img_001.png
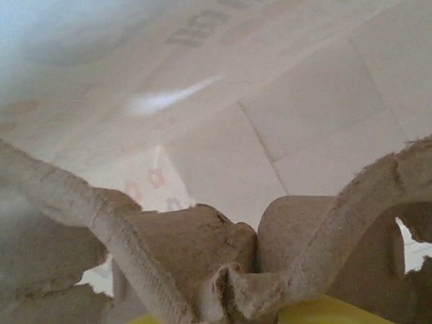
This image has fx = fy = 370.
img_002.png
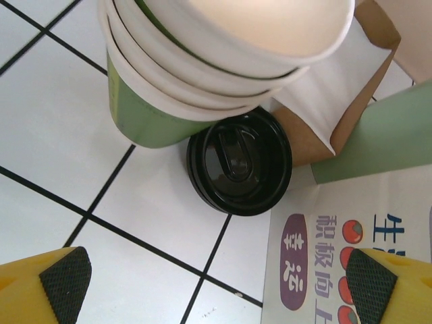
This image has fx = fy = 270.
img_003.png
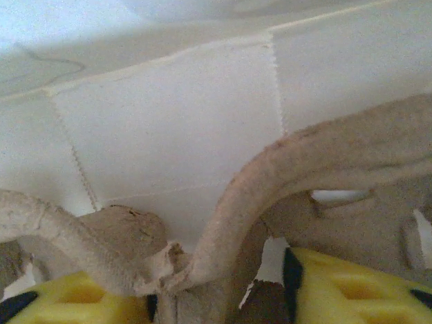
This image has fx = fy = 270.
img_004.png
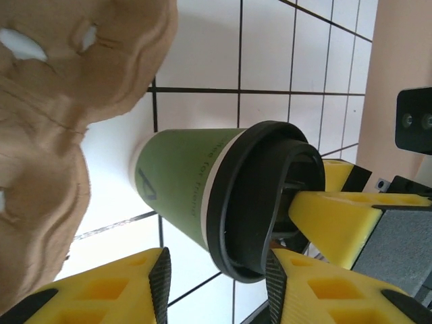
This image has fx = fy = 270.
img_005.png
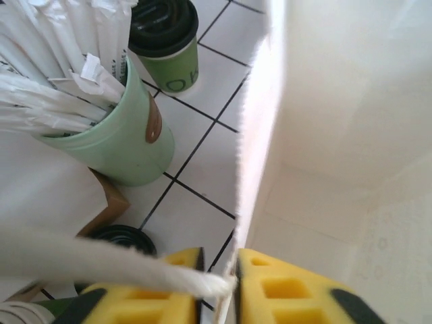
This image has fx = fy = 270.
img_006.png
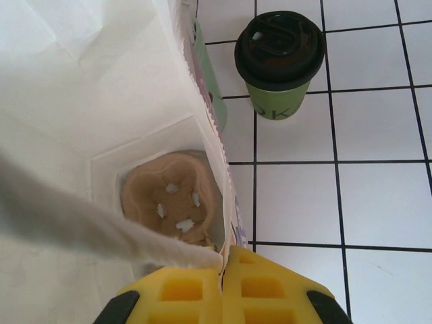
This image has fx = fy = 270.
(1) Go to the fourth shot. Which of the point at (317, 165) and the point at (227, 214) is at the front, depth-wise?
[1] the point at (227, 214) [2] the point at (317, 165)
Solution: [1]
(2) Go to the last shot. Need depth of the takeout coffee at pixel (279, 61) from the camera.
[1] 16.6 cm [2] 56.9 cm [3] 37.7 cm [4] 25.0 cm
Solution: [4]
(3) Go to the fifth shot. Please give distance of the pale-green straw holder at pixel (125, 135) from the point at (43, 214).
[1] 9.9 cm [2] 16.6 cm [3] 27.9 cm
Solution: [2]
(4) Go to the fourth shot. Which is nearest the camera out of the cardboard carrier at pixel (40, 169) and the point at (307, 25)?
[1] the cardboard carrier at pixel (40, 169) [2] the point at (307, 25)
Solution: [1]
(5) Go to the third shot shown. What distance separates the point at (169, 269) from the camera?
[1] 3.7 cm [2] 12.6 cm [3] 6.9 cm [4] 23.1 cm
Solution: [3]
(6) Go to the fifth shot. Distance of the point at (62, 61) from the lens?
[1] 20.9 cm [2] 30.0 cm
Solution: [1]
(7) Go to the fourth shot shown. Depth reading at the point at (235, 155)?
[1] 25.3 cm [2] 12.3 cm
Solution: [2]
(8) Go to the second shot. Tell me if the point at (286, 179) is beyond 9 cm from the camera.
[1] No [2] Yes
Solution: [2]
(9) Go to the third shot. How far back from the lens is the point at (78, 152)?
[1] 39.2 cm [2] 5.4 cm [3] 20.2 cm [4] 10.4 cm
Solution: [4]
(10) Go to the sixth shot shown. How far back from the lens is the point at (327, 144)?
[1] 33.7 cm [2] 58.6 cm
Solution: [1]
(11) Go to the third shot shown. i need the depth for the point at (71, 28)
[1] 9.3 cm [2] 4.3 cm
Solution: [1]
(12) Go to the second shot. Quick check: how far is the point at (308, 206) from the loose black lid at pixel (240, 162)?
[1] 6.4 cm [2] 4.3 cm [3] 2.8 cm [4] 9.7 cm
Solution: [1]
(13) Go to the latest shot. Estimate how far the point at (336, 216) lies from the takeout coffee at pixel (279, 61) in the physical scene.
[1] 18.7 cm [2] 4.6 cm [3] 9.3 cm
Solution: [1]
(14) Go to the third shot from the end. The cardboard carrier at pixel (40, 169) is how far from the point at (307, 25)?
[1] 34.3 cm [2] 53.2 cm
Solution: [1]
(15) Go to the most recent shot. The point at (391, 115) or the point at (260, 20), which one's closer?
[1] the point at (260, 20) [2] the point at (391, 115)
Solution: [1]
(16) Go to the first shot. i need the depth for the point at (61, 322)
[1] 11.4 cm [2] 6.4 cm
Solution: [1]
